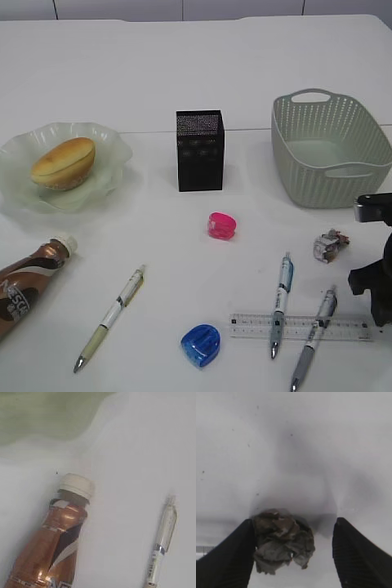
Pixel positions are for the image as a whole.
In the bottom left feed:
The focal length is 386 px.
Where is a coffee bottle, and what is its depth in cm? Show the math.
Pixel: (41, 571)
Edges: (19, 552), (74, 575)
Apparent span = sqrt((74 - 19)**2 + (575 - 552)**2) = 60 px
Real span ~ 5.4 cm
Depth = focal length * real span / apparent span = 386 * 5.4 / 60 = 34.7 cm
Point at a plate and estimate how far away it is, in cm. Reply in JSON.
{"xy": [50, 409], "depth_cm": 38.5}
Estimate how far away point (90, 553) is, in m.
0.396
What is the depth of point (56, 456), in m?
0.391
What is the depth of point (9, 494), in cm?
38.3
